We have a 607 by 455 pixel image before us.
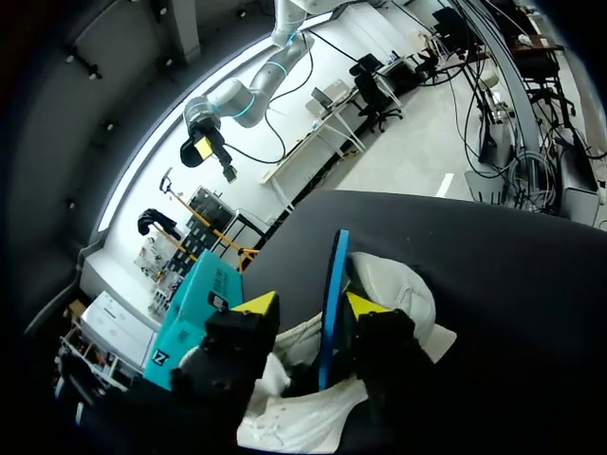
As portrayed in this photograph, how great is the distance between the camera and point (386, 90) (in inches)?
111.38

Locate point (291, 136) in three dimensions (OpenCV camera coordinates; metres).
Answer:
(-0.256, -1.408, 2.998)

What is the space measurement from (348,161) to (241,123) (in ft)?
8.811

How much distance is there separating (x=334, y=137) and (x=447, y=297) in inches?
135.90

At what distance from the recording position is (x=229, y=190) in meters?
2.846

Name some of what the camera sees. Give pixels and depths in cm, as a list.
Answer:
- blue insole (334,285): 10.1 cm

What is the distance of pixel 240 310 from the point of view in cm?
8.6

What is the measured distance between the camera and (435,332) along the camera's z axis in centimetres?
12.2

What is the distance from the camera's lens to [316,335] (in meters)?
0.150

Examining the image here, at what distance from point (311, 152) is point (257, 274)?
9.635ft

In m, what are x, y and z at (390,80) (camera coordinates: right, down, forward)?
(1.691, -2.937, 3.054)

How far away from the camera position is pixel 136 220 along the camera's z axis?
2360mm

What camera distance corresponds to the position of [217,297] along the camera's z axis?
42.8cm

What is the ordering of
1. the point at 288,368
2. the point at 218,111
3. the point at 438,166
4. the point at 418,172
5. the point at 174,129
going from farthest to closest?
the point at 174,129 → the point at 418,172 → the point at 438,166 → the point at 218,111 → the point at 288,368

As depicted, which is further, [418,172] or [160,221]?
[160,221]

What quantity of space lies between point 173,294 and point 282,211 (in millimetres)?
2286

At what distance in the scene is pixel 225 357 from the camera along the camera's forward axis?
2.41 inches

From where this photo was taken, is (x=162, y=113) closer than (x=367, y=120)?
Yes
